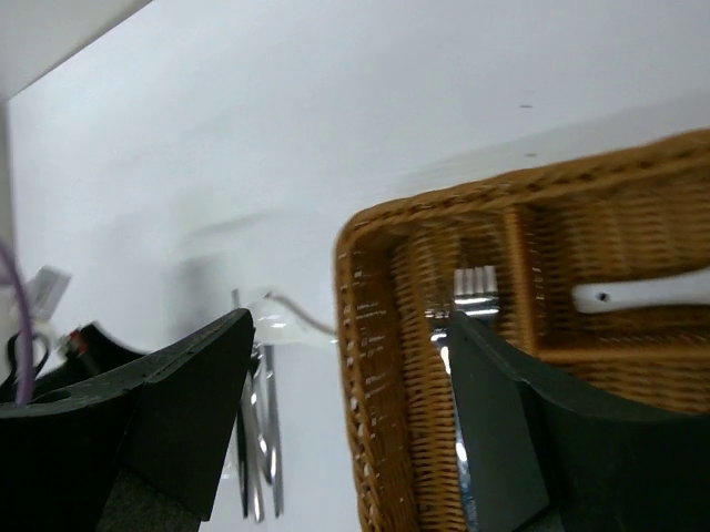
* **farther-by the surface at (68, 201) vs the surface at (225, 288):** 6.6 in
